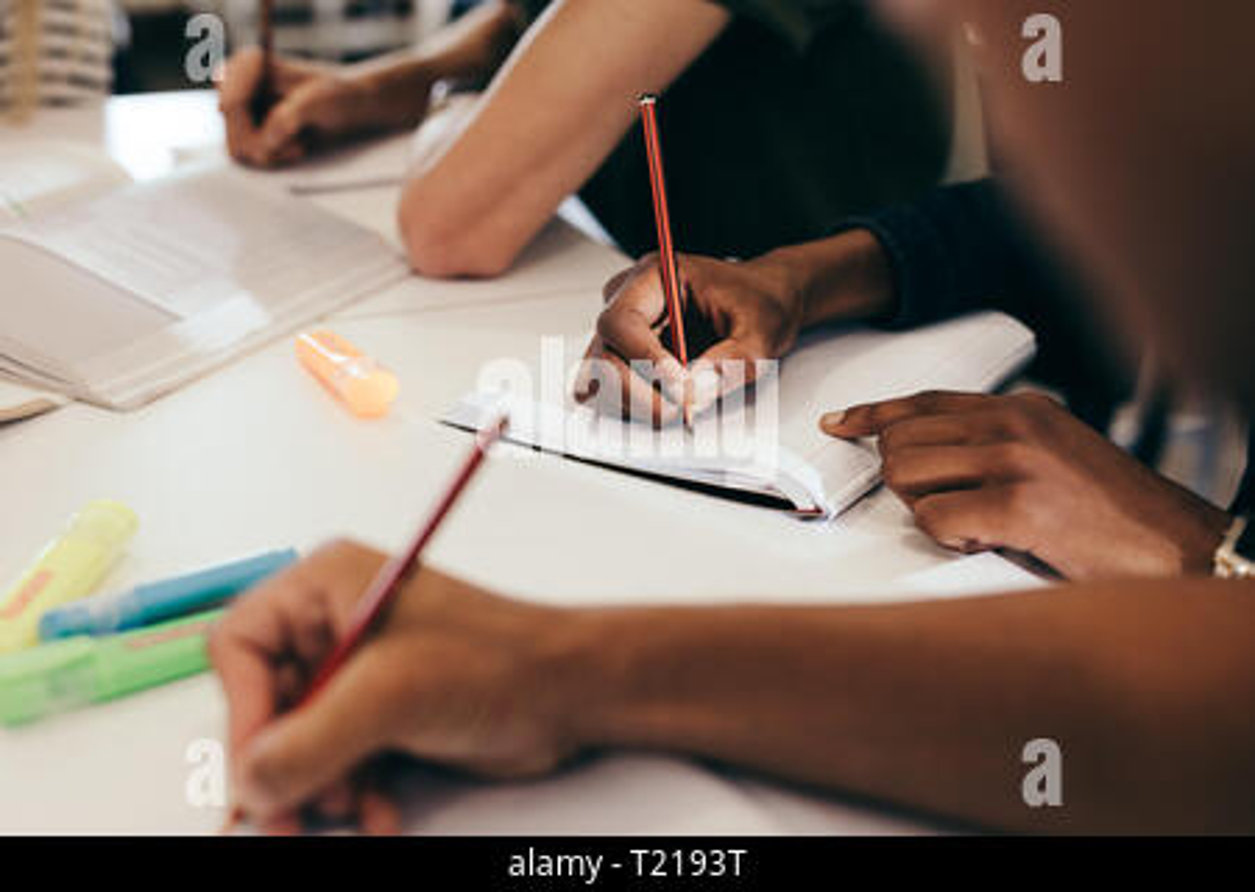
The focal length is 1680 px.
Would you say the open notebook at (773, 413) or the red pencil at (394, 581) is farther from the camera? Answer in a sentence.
The open notebook is further.
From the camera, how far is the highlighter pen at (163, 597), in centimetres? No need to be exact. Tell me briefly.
Looks like 62 cm.
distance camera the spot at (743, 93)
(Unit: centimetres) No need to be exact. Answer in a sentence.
Its depth is about 105 cm.
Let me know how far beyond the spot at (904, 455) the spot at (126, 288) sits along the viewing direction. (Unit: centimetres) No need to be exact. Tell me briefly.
15 cm behind.
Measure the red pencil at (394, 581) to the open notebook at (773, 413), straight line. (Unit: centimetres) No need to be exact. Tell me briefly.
Around 26 cm, point to point.
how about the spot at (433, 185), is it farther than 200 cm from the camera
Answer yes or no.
No.
